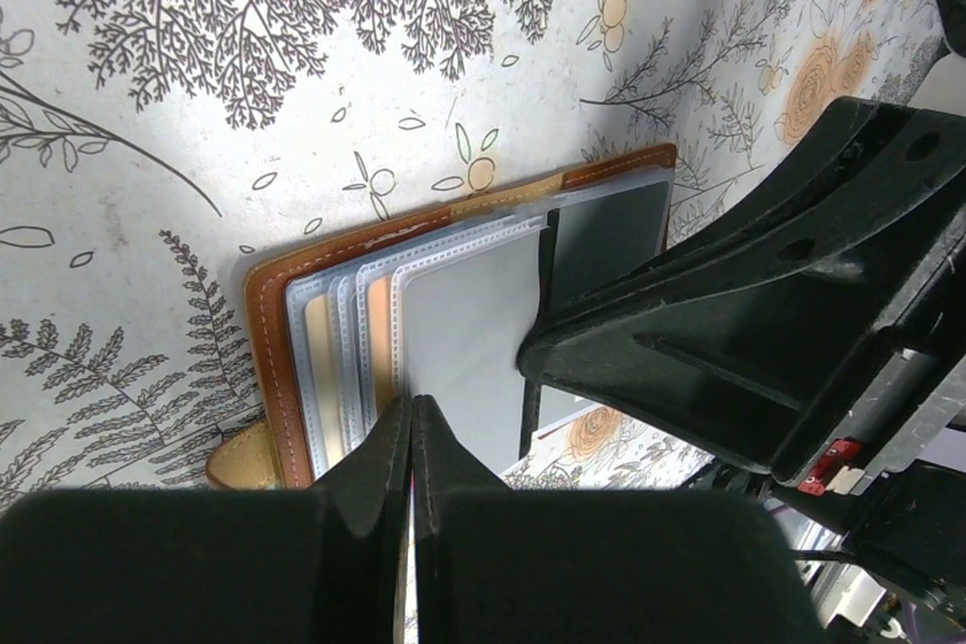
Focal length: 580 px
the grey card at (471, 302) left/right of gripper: right
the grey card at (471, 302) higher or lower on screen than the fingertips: higher
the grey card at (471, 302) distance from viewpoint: 16 centimetres
